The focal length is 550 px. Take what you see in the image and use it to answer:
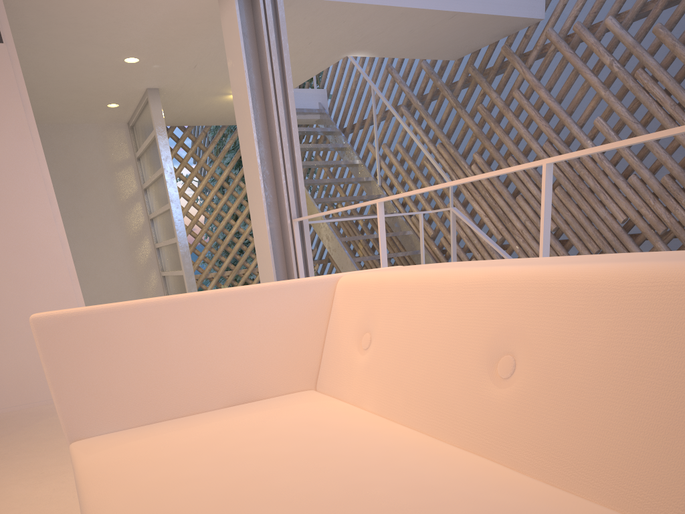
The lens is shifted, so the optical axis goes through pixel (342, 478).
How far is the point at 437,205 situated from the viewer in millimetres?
3089

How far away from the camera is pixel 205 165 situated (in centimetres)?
361

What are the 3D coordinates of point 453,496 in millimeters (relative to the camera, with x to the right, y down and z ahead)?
(78, 13, 386)

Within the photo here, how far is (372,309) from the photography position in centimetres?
66

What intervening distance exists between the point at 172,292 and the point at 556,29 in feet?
11.0

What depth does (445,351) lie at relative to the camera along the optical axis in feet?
1.76

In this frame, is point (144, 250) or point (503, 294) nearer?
point (503, 294)

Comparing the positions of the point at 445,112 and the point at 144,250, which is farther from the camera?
the point at 144,250

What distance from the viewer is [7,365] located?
174 centimetres

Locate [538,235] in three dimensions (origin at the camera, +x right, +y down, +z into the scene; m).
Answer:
(0.91, -1.13, 2.56)

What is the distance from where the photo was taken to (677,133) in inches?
29.7

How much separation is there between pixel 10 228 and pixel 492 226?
2132mm

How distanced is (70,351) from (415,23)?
7.72 feet

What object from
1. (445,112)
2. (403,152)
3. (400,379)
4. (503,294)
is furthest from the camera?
(403,152)

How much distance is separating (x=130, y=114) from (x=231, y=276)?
3.57 ft

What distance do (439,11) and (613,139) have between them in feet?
2.71

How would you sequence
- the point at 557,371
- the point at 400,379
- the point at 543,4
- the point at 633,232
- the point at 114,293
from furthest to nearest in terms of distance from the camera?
1. the point at 633,232
2. the point at 114,293
3. the point at 543,4
4. the point at 400,379
5. the point at 557,371

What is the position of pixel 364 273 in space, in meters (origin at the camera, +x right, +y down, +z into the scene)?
(0.03, -0.26, 0.70)

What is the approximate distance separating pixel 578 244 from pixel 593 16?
827mm

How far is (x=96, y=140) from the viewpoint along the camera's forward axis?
315cm

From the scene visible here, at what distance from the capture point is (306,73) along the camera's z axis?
2.65 meters

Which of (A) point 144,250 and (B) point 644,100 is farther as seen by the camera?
(A) point 144,250

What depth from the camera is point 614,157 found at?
224 centimetres
